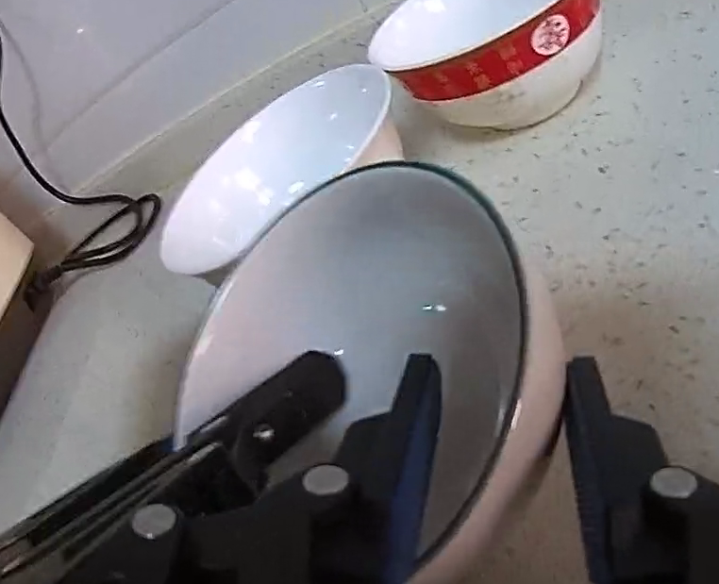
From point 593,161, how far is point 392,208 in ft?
0.268

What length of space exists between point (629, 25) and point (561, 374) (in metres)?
0.193

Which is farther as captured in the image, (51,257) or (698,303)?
(51,257)

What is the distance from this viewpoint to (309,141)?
242mm

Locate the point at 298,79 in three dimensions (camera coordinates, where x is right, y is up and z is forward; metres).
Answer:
(-0.042, 0.130, 0.348)

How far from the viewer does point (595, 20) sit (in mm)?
181

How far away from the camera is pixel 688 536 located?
0.197 ft

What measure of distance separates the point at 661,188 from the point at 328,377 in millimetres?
112

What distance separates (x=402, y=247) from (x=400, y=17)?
0.456ft

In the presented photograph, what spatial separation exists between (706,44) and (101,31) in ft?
1.252

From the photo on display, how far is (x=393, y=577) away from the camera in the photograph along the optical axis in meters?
0.069

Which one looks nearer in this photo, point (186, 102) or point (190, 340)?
point (190, 340)

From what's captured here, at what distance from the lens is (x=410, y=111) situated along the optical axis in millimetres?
269

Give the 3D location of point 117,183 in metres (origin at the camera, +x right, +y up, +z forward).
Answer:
(-0.206, 0.083, 0.451)

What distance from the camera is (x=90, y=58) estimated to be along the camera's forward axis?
379 mm

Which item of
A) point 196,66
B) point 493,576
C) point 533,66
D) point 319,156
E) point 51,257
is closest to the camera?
point 493,576

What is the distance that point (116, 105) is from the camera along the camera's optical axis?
408 millimetres

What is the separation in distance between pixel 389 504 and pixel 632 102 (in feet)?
0.563

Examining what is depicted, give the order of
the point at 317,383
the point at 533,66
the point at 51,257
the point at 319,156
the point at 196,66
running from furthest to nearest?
the point at 51,257 > the point at 196,66 > the point at 319,156 > the point at 533,66 > the point at 317,383

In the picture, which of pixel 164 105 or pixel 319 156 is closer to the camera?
pixel 319 156

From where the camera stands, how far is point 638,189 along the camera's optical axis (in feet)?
0.526

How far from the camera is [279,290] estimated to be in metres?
0.165

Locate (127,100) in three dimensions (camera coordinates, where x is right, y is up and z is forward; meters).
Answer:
(-0.183, 0.137, 0.402)
